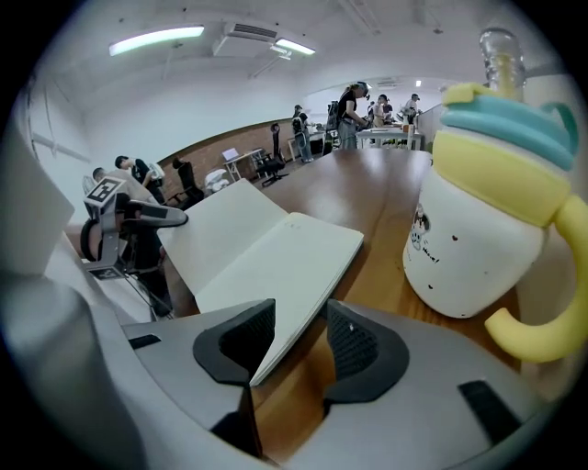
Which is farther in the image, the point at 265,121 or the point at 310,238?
the point at 265,121

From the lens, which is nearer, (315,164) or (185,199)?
(315,164)

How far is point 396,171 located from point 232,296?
1.633ft

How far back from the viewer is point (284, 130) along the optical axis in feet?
12.00

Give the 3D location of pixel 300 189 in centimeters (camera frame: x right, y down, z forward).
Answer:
(-0.2, -12.2, 37.6)

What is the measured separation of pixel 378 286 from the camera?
5.16 inches

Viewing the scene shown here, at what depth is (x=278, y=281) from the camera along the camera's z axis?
0.15 metres

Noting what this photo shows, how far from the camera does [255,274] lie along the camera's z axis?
0.17 meters

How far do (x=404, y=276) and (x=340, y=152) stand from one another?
74.2cm

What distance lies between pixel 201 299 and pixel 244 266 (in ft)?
0.25

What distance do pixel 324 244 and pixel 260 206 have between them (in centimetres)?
14.6

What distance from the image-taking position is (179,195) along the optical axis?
7.425ft

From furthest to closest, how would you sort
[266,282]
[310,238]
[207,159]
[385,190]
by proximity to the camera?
1. [207,159]
2. [385,190]
3. [310,238]
4. [266,282]

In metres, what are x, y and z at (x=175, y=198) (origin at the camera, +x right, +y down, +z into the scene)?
(-2.439, -0.672, 2.105)

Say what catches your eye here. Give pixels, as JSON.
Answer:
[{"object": "cup", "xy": [487, 229]}]

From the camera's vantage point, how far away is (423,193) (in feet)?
0.29

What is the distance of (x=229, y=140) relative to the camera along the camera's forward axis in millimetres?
2710

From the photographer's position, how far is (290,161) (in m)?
4.27
